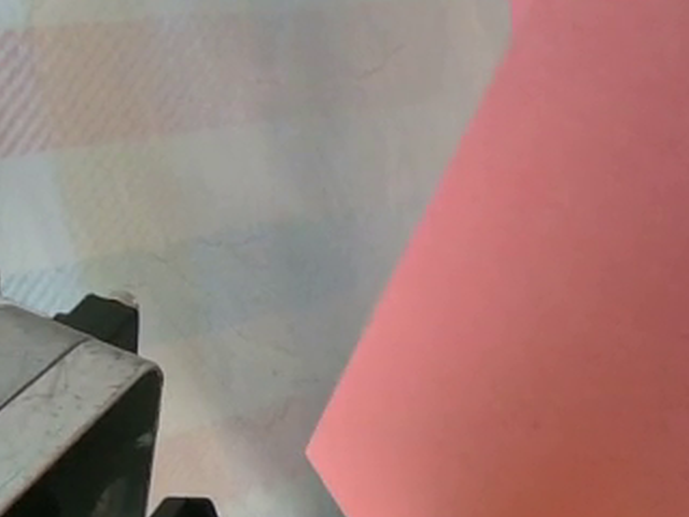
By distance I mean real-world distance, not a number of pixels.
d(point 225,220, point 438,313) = 134 millimeters
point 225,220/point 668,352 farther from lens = point 225,220
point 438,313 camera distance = 84 millimeters
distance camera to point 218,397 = 248 millimeters
